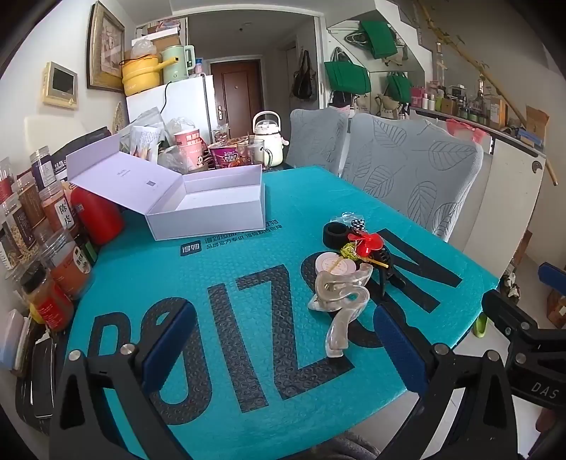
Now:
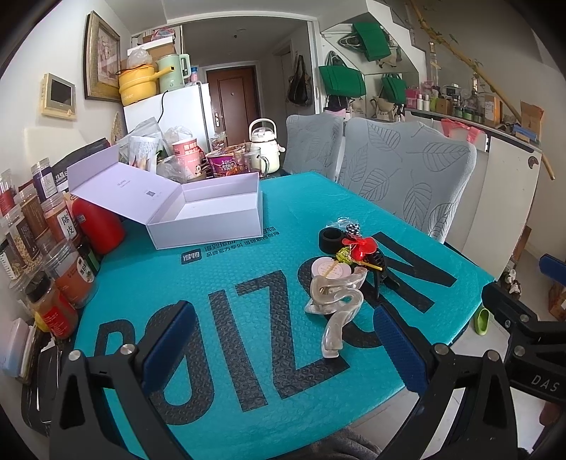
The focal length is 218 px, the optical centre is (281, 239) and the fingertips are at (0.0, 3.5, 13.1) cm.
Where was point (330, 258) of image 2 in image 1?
[335, 253]
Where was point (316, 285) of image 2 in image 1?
[321, 280]
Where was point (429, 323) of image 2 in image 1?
[434, 324]
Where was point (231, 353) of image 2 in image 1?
[231, 350]
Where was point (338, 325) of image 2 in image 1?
[343, 323]
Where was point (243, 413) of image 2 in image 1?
[242, 414]
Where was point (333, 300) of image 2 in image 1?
[338, 297]
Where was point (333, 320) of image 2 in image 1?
[338, 317]
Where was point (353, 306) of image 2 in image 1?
[359, 304]
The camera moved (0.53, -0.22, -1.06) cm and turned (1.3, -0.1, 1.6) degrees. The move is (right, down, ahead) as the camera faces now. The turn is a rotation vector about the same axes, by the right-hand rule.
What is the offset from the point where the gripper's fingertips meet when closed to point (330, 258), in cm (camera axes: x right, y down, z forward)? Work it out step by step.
Match in image 1: (335, 253)
Lens distortion: small
Corrected for the turn = (335, 253) rotated by (-1.3, 0.1, -1.6) degrees = (336, 256)
Disparity in x = 336 − 330 = 6 px, too small to triangulate
Estimated depth ≈ 30.6 cm
Right of the camera = (x − centre x) × depth ÷ focal length = (330 − 281) × 30.6 ÷ 218 = 6.9 cm
Down from the camera = (y − centre y) × depth ÷ focal length = (258 − 239) × 30.6 ÷ 218 = 2.7 cm
Offset = (right, down, depth) − fingertips = (6.9, 2.7, 30.6) − (0.0, 3.5, 13.1) = (6.9, -0.8, 17.5) cm
If I closed now, would that point be between the fingertips? no
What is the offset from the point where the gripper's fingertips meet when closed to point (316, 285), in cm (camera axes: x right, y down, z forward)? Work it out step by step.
Match in image 1: (321, 280)
Lens distortion: small
Corrected for the turn = (321, 280) rotated by (-1.3, 0.1, -1.6) degrees = (323, 284)
Disparity in x = 323 − 316 = 7 px, too small to triangulate
Estimated depth ≈ 22.3 cm
Right of the camera = (x − centre x) × depth ÷ focal length = (316 − 281) × 22.3 ÷ 218 = 3.6 cm
Down from the camera = (y − centre y) × depth ÷ focal length = (285 − 239) × 22.3 ÷ 218 = 4.7 cm
Offset = (right, down, depth) − fingertips = (3.6, 4.7, 22.3) − (0.0, 3.5, 13.1) = (3.6, 1.2, 9.2) cm
If I closed now, would that point be between the fingertips? no
